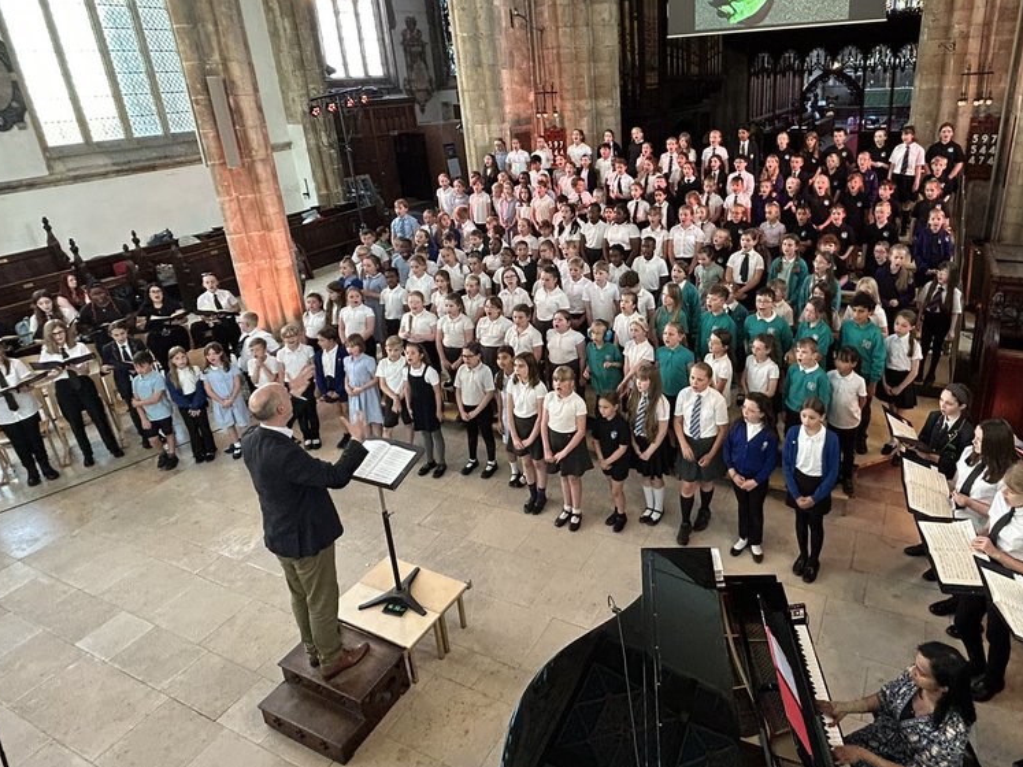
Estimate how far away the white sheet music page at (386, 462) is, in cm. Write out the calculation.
Edge pixels: (363, 443), (417, 460)
True size ~ 31.0 cm
Size in pixels = sqrt((417 - 363)**2 + (460 - 443)**2) = 57 px
Focal length ~ 720 px
Distance from the camera = focal length * true size / size in pixels = 720 * 31.0 / 57 = 391.6 cm
